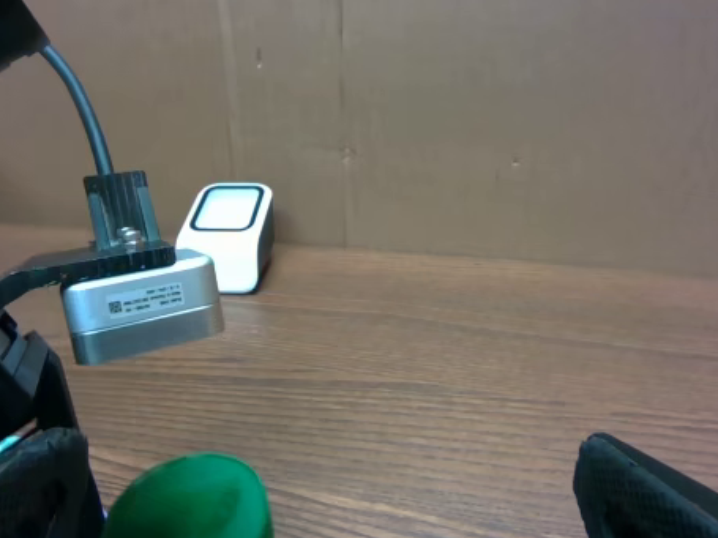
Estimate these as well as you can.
Query: is the camera less than 1 m away from the surface at (407, 289)
True or false?
Result: true
Query: is the camera less than 0.3 m away from the surface at (589, 272)
True or false?
Result: false
Query: is the camera less than 0.21 m away from the surface at (526, 524)
True or false?
Result: false
Query: is the camera less than 0.72 m away from the surface at (685, 431)
True or false?
Result: true
Query: is the camera less than 0.4 m away from the surface at (513, 463)
True or false?
Result: true
Query: is the camera less than 0.2 m away from the surface at (644, 415)
True or false?
Result: false
Query: Depth reading at the surface at (545, 128) in m?
Result: 0.547
